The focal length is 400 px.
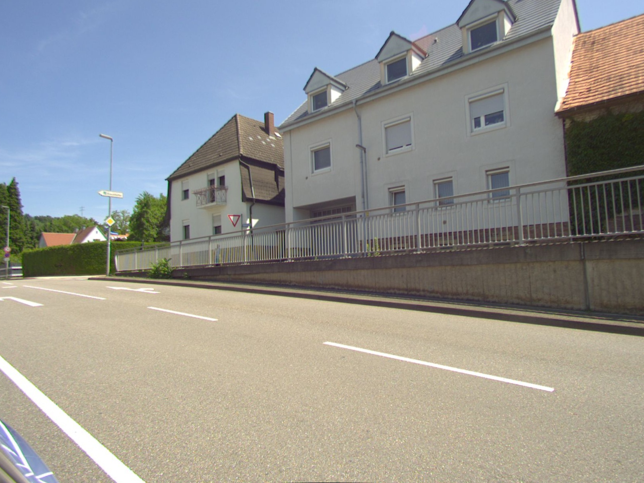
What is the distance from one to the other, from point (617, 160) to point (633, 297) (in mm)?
7264

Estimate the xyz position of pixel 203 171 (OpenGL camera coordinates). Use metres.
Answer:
(-8.03, 4.62, -27.26)

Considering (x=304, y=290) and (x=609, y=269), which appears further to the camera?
(x=304, y=290)

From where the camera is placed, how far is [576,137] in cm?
1311

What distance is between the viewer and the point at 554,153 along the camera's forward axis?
13.8m

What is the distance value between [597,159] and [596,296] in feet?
23.7

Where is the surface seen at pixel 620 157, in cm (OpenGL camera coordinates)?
(935, 257, -1240)

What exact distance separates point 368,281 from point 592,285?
5.30 metres

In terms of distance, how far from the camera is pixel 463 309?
8218 millimetres

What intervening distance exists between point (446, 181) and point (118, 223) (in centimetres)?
1892

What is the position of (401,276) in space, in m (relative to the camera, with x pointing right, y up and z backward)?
(2.08, -0.89, -10.48)

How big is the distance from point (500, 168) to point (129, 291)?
567 inches

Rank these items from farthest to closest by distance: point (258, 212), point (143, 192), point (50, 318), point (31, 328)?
point (143, 192), point (258, 212), point (50, 318), point (31, 328)

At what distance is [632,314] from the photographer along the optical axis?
7081 mm

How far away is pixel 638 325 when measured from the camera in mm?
6348

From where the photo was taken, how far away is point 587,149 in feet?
42.0

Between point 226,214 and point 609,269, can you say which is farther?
point 226,214

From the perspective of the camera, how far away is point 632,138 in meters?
12.2

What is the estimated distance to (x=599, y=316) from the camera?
23.3ft

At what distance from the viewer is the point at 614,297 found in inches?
289

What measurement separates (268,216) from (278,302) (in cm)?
1587

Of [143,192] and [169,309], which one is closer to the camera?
[169,309]

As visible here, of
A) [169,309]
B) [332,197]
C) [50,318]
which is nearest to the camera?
[50,318]
